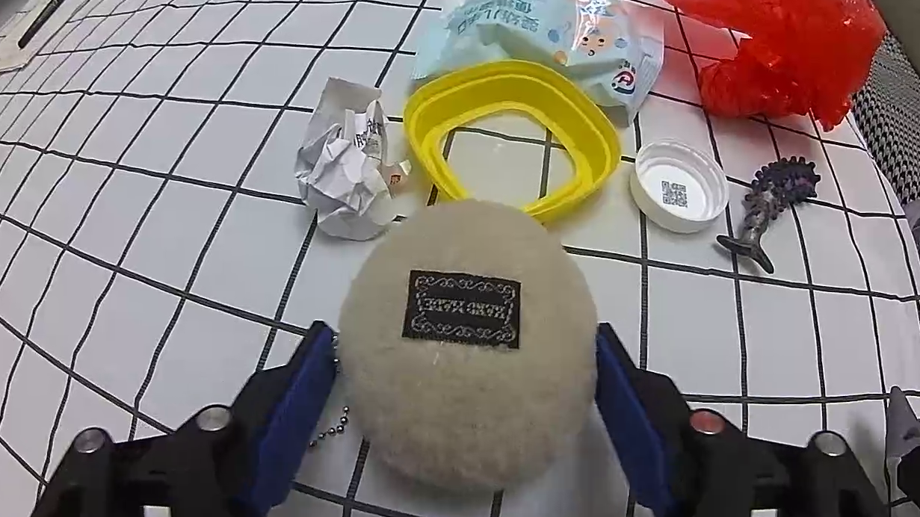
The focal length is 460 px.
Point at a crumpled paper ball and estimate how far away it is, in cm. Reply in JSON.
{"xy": [347, 172], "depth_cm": 13.6}
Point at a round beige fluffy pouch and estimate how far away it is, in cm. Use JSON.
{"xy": [468, 341], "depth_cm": 9.2}
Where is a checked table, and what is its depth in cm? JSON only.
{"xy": [164, 191], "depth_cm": 16.3}
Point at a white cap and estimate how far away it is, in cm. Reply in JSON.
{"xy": [678, 185], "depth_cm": 16.9}
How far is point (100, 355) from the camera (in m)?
0.121
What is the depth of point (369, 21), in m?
0.230
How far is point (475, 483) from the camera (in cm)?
8.8
